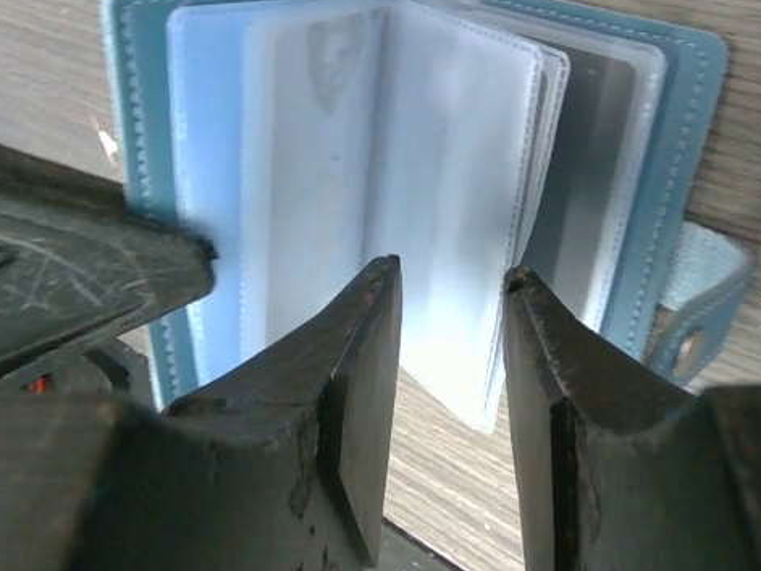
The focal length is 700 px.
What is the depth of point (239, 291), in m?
0.154
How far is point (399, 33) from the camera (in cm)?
15.0
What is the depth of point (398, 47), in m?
0.151
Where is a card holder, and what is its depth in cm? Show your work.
Location: (427, 115)
Endpoints: (159, 215), (689, 180)
Span in pixels = sqrt((689 - 159)^2 + (215 - 180)^2) = 531 px
Actual span ≈ 10.9 cm
Distance = focal length * actual span / span in pixels = 700 * 10.9 / 531 = 14.4 cm
